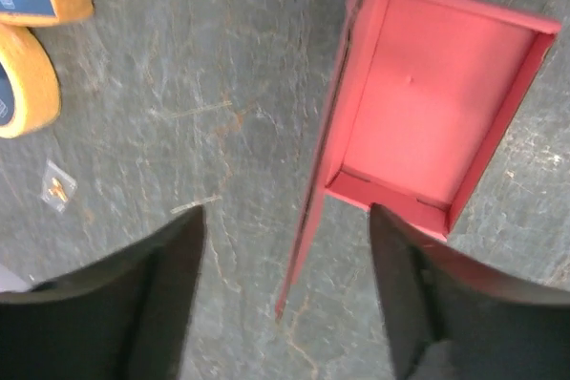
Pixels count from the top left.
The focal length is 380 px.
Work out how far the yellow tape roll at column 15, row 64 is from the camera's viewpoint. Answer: I'd estimate 0.307 meters.
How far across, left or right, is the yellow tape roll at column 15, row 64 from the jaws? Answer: Roughly 0.226 meters to the left.
